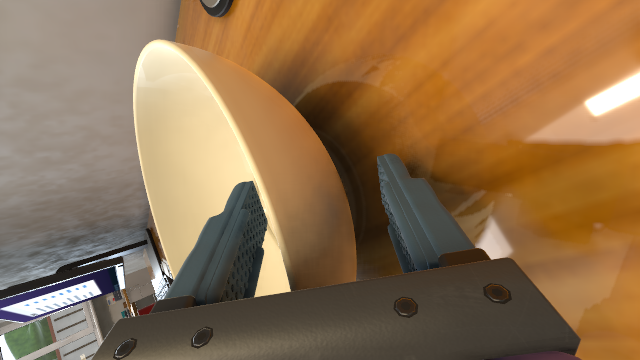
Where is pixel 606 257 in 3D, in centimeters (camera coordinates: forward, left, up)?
(11.3, -11.4, -3.1)

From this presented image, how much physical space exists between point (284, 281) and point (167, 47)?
21.2 cm

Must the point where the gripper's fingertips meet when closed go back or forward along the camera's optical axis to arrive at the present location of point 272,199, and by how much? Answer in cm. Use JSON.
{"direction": "back", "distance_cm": 5.2}

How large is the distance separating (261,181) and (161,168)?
0.23m

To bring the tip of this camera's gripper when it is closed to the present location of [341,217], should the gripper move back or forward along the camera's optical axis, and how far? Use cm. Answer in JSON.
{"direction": "back", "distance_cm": 1.8}

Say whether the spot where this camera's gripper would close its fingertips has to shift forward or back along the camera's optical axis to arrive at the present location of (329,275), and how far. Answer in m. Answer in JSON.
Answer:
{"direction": "back", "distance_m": 0.036}

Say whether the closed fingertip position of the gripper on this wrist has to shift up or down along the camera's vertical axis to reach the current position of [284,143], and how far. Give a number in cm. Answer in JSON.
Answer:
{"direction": "up", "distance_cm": 2.1}

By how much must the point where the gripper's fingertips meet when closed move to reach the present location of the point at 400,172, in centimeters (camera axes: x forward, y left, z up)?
(-2.9, -3.6, 0.9)

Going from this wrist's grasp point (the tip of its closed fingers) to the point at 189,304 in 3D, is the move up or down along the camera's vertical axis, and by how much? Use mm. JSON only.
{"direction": "down", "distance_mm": 30}

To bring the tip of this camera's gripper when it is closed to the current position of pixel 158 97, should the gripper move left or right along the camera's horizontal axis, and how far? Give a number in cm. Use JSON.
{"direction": "left", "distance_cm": 12.9}

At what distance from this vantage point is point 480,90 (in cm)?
13.2

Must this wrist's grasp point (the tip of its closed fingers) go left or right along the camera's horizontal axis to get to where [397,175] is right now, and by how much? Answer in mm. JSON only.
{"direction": "right", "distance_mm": 34}

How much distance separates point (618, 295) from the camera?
11.3 cm

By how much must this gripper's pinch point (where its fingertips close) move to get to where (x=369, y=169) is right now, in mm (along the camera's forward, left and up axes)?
(39, -34, 13)

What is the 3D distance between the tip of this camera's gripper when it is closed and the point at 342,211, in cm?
2.1

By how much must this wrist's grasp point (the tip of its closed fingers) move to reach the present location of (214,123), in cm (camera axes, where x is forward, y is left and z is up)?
(10.6, 9.6, 5.7)

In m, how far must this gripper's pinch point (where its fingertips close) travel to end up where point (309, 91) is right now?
0.10

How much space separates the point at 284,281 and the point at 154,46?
0.21 meters

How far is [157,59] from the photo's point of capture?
0.595 feet

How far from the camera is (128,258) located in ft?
4.48
